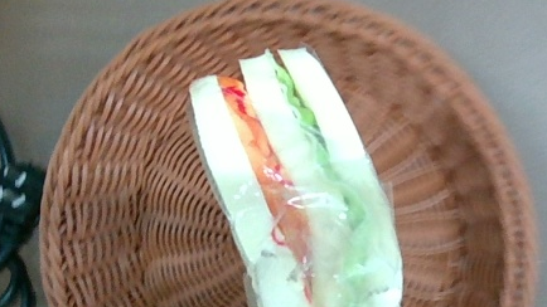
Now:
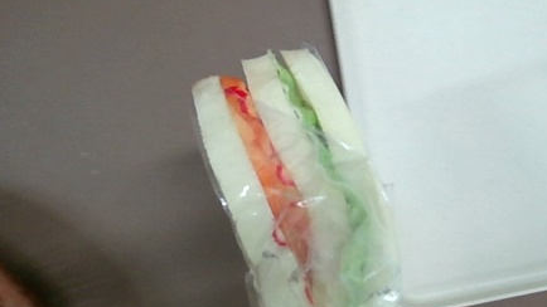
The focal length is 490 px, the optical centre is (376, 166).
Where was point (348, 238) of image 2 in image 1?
moved
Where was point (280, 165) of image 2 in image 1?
moved
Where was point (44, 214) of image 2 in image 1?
[508, 110]
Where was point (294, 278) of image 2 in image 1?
moved
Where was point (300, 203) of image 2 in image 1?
moved
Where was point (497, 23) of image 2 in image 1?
out of view
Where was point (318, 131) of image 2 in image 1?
moved
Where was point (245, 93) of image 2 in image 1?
moved
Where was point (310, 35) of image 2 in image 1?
out of view
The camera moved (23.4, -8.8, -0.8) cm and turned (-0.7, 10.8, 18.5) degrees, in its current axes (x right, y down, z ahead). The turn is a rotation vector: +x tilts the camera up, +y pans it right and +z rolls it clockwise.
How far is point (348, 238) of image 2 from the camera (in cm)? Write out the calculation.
Match in image 1: it moved, so can't triangulate
Depth by eye ≈ 14.4 cm
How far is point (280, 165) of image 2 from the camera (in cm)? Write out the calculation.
Match in image 1: it moved, so can't triangulate
Depth by eye ≈ 15.7 cm
